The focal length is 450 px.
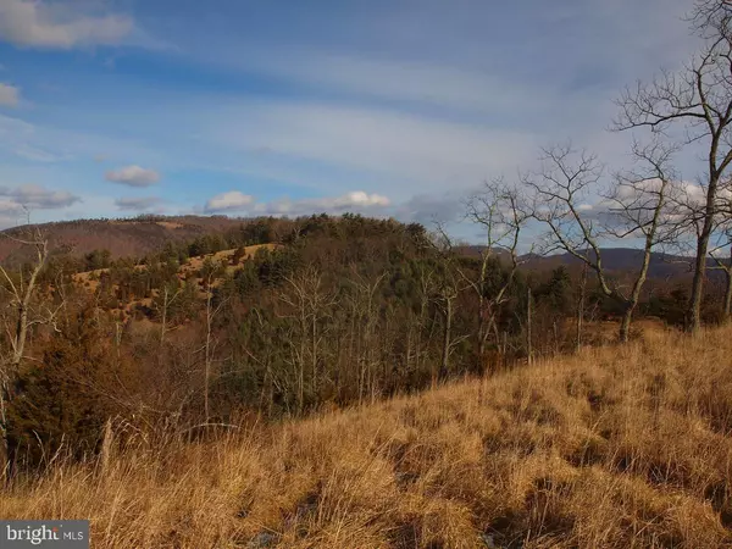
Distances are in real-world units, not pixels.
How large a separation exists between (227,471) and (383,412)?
2856 mm

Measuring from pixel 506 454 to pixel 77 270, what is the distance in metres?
89.5

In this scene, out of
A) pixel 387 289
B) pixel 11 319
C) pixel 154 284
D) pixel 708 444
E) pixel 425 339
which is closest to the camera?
pixel 708 444

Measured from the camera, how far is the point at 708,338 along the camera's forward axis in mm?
8703

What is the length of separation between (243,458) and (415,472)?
1.44 metres

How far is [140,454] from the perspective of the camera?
13.1 ft

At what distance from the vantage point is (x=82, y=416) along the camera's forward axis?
1469cm

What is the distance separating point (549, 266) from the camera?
1966 inches

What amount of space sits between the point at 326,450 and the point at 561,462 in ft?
6.58

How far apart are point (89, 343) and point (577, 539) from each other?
17749 mm

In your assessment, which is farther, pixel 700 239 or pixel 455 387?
pixel 700 239

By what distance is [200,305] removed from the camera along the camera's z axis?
6488 cm

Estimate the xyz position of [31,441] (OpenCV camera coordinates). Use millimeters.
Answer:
(-10708, 5325, 14359)

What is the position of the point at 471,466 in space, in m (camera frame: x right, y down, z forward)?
(0.87, 1.58, 3.70)

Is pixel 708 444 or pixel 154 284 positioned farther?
pixel 154 284

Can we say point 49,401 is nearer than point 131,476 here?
No

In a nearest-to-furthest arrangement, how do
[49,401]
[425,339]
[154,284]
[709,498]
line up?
[709,498] < [49,401] < [425,339] < [154,284]

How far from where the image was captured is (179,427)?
16.3 feet

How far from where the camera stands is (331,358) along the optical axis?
129 feet

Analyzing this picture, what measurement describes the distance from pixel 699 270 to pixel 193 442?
11.0 meters

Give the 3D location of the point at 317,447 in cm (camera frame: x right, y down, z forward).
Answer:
(-45, 162, 421)

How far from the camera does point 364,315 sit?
134 ft

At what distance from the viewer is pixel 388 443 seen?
4.10 meters
